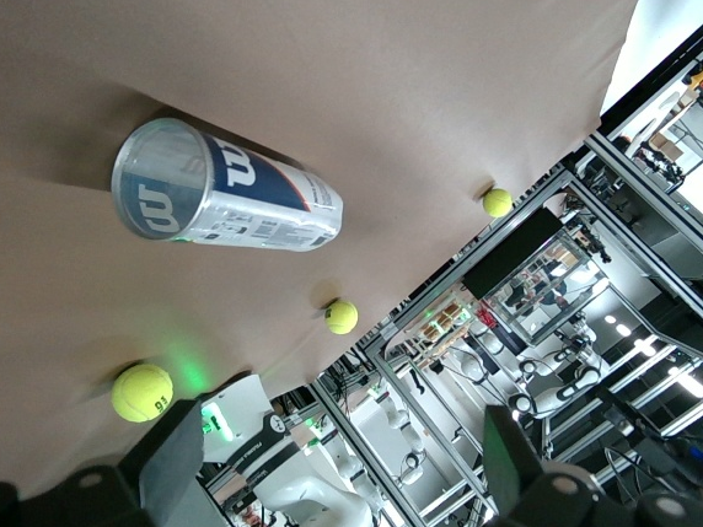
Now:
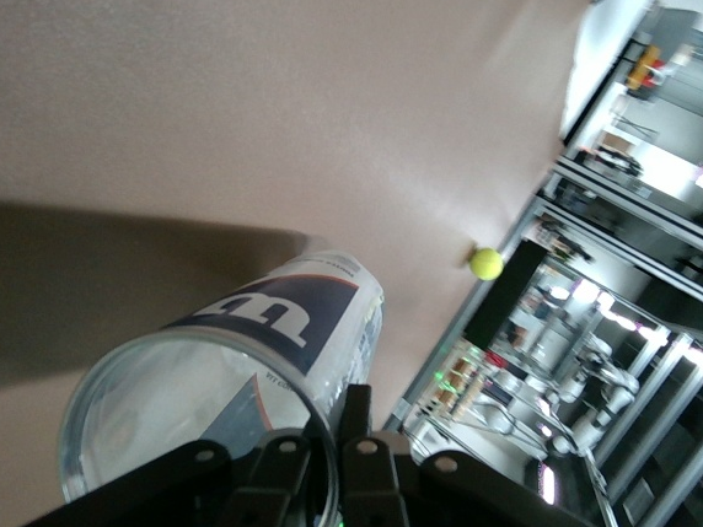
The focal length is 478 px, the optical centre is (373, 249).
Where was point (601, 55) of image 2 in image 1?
[661, 41]
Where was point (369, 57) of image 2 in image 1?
out of view
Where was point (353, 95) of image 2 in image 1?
out of view
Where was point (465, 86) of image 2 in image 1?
[511, 17]
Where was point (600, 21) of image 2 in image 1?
[665, 1]
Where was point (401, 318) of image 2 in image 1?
[412, 218]
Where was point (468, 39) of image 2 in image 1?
out of view
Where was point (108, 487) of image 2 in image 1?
on the gripper
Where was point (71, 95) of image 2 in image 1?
out of view
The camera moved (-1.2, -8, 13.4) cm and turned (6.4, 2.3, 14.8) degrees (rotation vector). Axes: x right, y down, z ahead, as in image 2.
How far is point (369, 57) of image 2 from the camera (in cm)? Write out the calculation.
Match in image 1: out of view, so can't triangulate
Estimated depth ~ 25.6 cm
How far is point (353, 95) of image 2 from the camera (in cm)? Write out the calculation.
Match in image 1: out of view, so can't triangulate
Estimated depth ~ 26.4 cm
